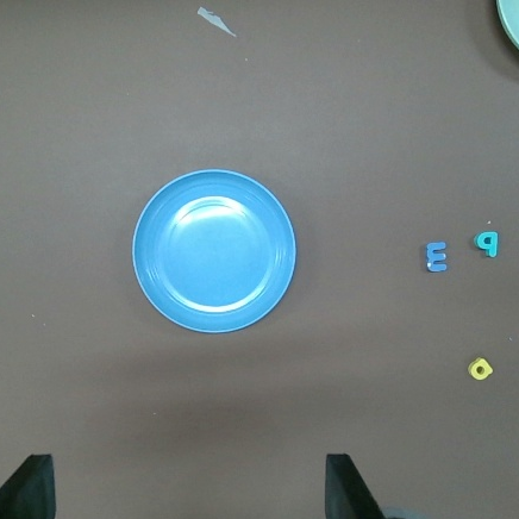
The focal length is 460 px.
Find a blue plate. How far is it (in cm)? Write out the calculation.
Position in the image: (212, 244)
Edges: (132, 251), (294, 251)
Apparent size = 294 − 132 = 162 px
True size ≈ 19.6 cm
Depth = focal length × true size ÷ apparent size = 460 × 19.6 ÷ 162 = 55.7 cm
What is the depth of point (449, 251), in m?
0.584
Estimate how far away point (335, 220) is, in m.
0.580
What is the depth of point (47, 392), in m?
0.603
